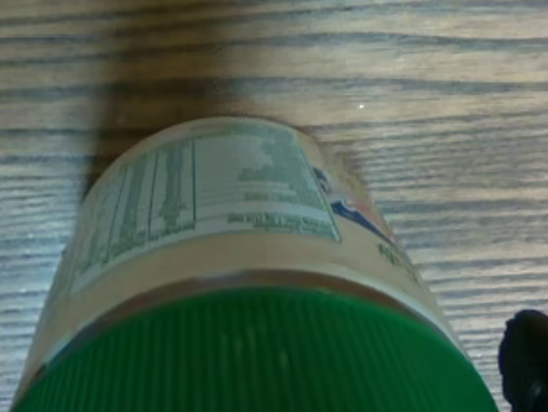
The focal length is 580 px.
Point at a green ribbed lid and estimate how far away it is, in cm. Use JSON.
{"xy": [249, 368], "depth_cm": 5.8}
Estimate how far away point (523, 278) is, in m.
0.14
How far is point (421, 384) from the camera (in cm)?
6.1
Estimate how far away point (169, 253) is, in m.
0.07
